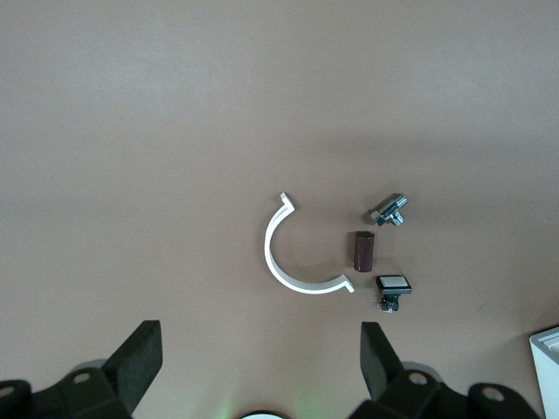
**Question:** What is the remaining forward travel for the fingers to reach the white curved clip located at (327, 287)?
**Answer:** 15 inches more.

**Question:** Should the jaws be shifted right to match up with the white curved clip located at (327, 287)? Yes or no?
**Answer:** yes

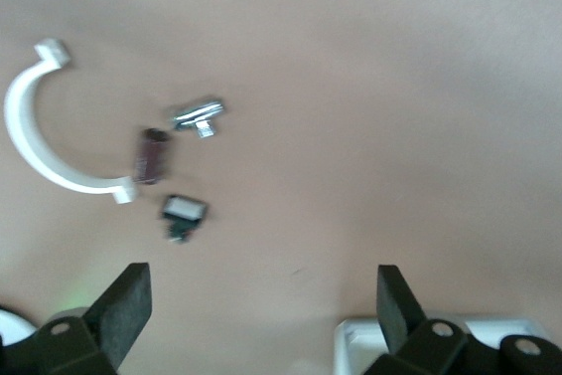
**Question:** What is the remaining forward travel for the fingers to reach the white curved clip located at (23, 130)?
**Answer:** 11 inches more.

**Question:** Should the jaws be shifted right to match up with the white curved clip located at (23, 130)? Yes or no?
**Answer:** no

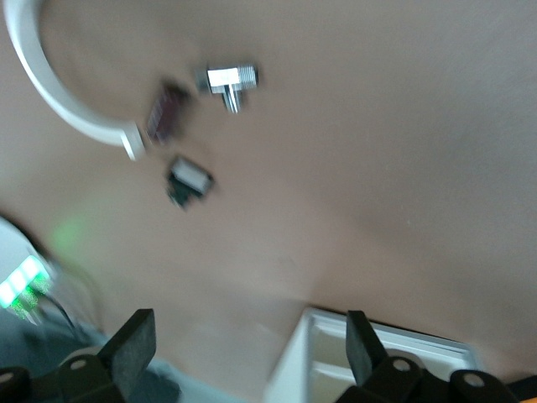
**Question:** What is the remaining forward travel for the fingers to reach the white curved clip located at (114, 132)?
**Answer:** 8 inches more.

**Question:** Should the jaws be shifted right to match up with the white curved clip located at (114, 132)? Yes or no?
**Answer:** no

